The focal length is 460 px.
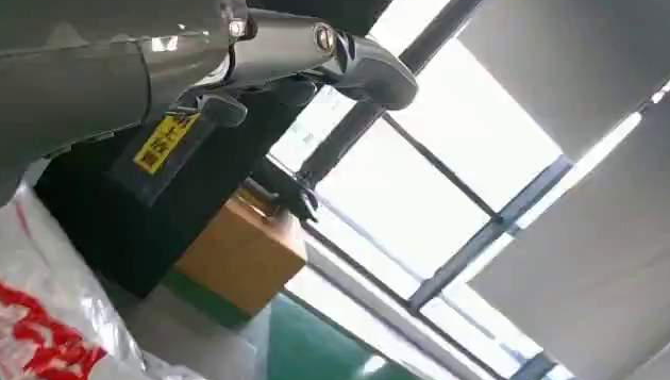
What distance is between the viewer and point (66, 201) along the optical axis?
0.427m

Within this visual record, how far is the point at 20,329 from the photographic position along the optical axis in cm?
23.1

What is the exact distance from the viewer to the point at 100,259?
1.471 feet

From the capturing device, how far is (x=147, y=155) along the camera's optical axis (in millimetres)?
414

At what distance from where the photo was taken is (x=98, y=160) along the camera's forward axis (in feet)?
1.357

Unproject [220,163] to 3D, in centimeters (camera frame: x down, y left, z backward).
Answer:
(-2.4, 10.7, -41.7)

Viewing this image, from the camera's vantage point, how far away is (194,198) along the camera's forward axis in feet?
1.407

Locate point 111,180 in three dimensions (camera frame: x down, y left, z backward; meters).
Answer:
(-0.009, 0.214, -0.420)

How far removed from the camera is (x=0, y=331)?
0.224 m

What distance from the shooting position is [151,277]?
459 mm

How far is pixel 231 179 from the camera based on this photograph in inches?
16.66
